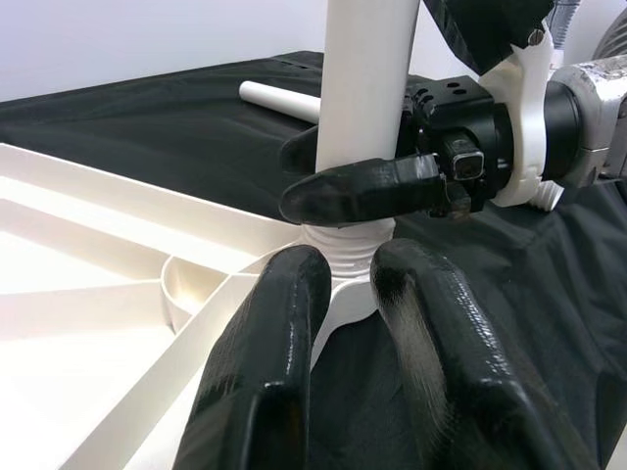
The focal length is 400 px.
- distance from camera to the point at (x=198, y=157) (cm): 36
- the point at (x=164, y=145) behind the point at (x=548, y=137) (depth) (cm): 20
- depth diff the point at (x=159, y=114) - the point at (x=338, y=445) (cm): 28
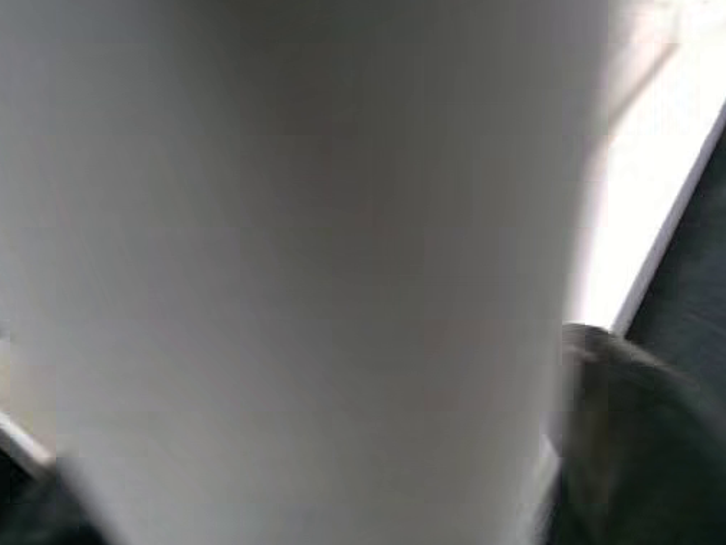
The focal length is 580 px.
- distance from camera to the point at (x=51, y=542) (cm): 6
- depth diff the point at (x=25, y=40) - the point at (x=621, y=348) (cm): 3
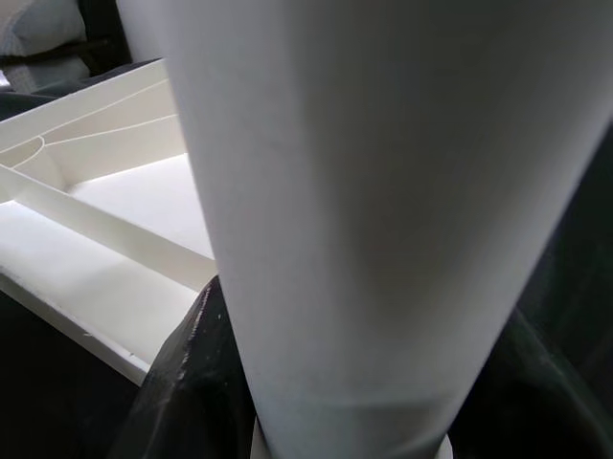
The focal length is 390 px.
- distance from camera to the point at (x=372, y=78) (cm): 4
